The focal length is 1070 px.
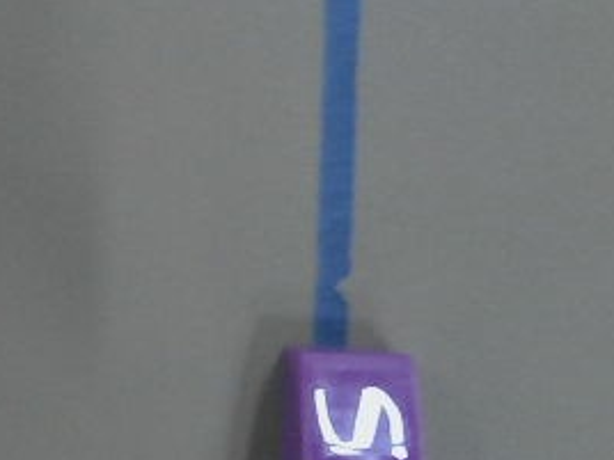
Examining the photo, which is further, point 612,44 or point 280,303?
point 612,44

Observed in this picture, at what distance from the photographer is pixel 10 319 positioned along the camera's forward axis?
28.1cm

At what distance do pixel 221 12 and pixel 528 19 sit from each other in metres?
0.086

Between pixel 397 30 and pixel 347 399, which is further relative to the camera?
pixel 397 30

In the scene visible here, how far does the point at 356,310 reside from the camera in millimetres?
301

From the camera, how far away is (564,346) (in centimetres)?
31.3

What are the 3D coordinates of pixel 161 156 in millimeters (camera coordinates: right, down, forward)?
(-40, -20, 290)

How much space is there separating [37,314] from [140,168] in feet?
0.160

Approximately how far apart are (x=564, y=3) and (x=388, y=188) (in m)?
0.072

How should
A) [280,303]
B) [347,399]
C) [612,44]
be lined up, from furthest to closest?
1. [612,44]
2. [280,303]
3. [347,399]

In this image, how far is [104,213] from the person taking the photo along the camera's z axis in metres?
0.287

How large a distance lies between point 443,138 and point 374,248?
0.119ft

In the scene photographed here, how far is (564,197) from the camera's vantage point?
31.3 cm

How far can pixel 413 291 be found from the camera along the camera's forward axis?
11.97 inches

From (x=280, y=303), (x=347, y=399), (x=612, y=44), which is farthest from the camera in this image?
(x=612, y=44)

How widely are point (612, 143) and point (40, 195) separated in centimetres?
16.2

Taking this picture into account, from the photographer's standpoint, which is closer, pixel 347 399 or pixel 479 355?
pixel 347 399

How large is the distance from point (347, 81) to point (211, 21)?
4.1cm

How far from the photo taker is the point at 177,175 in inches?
11.45

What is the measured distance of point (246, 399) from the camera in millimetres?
294

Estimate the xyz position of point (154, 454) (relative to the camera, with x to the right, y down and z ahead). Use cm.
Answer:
(-4.2, 6.2, 28.8)

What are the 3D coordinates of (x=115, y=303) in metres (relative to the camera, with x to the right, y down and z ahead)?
(-0.052, 0.020, 0.287)

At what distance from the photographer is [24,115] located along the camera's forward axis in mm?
283
